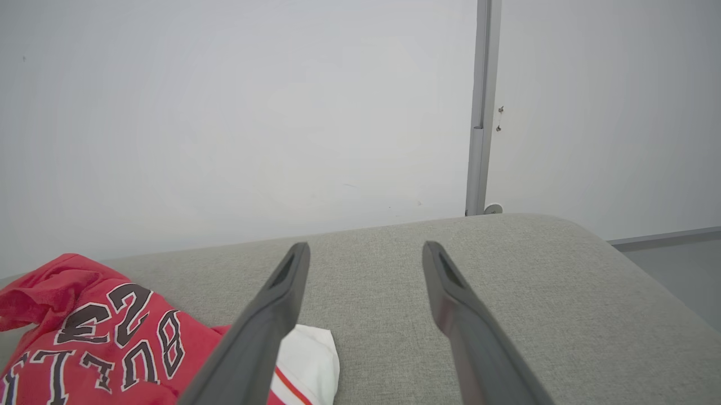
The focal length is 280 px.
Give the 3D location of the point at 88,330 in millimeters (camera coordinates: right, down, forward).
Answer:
(-270, 128, 269)

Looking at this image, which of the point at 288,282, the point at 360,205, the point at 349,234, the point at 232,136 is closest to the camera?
the point at 288,282

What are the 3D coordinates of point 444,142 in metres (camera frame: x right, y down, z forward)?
(0.168, -0.118, 0.555)

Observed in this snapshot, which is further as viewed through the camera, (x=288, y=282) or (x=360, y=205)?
(x=360, y=205)

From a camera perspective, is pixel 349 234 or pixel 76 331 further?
pixel 349 234

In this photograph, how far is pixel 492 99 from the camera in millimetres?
587

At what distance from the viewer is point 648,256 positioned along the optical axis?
31.33 inches

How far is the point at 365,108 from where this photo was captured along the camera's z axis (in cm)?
51.8

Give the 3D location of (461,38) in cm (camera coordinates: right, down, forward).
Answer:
(17.5, -28.0, 47.3)

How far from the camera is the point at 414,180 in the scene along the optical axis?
23.12 inches

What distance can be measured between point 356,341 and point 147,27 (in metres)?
0.56

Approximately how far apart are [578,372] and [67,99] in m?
0.80

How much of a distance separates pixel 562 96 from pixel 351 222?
0.54 metres

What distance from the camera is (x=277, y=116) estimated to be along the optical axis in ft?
1.69

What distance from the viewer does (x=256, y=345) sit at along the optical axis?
69 mm

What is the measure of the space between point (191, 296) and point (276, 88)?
13.99 inches

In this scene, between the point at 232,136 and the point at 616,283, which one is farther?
the point at 232,136

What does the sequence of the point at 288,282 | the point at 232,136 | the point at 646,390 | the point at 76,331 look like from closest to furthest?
the point at 288,282, the point at 646,390, the point at 76,331, the point at 232,136

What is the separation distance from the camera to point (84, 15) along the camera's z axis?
421 millimetres

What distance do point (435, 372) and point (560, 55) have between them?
64.9 centimetres

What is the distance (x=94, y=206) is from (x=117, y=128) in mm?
190

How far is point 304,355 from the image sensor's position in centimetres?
22.4

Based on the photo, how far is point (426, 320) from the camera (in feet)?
0.89
